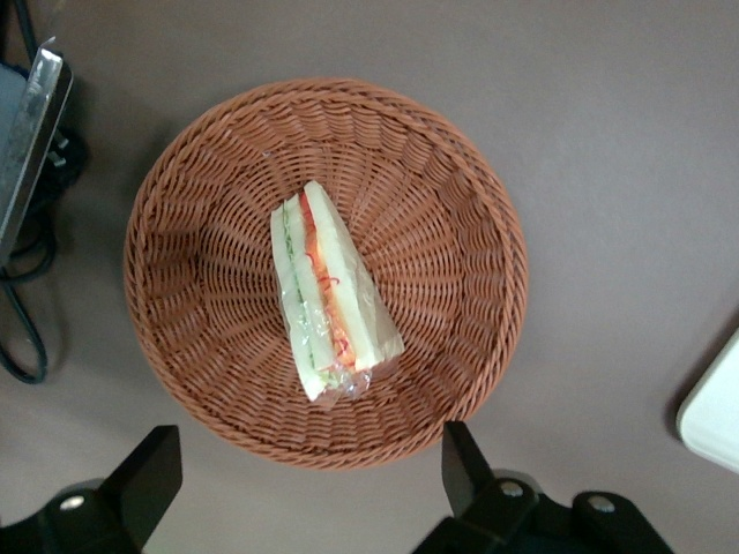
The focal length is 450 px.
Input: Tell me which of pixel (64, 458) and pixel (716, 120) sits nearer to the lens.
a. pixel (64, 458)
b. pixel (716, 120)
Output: b.
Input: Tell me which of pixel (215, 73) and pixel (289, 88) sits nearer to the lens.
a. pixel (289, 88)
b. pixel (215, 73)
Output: a.
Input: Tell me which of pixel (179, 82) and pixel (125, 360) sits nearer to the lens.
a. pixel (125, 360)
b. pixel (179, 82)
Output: b.
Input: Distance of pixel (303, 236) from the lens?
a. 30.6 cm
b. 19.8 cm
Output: a.
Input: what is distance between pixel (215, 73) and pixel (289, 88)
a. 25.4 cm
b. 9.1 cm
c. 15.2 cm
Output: b.
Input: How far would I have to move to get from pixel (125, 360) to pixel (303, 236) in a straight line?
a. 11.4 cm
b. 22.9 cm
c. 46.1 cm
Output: b.
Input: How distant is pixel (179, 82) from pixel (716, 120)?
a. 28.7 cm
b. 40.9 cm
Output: b.
